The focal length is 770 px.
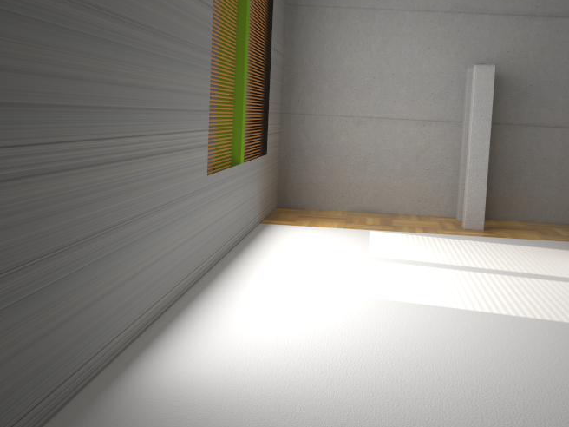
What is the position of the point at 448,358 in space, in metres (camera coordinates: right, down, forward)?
(0.77, 0.68, 3.57)

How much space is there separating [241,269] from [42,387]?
2772mm

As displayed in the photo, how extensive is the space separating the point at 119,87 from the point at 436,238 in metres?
4.50

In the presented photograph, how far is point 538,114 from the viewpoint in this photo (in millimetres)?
8460

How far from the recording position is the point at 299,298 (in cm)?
460

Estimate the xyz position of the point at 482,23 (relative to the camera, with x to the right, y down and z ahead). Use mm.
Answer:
(2216, -2121, 8403)

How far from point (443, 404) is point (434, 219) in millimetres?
5630

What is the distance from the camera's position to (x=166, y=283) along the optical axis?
4.19m

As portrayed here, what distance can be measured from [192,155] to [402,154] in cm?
452

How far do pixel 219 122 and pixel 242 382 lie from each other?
3.42 meters

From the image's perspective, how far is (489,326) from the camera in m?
4.14

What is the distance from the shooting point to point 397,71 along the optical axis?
8577 millimetres

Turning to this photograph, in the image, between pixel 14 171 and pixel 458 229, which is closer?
pixel 14 171

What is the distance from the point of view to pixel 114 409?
2856 mm

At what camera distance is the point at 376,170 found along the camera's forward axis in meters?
8.75

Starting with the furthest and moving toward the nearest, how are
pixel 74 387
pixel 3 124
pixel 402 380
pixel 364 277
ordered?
1. pixel 364 277
2. pixel 402 380
3. pixel 74 387
4. pixel 3 124

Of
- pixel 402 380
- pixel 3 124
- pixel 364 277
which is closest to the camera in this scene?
pixel 3 124

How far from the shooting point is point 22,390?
2.50 meters

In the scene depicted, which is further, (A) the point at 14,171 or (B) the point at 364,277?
(B) the point at 364,277

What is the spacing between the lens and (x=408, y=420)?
9.27ft

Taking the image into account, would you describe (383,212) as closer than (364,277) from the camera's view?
No

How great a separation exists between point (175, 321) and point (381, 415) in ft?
4.90

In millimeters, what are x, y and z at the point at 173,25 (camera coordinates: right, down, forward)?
(-572, -976, 3999)
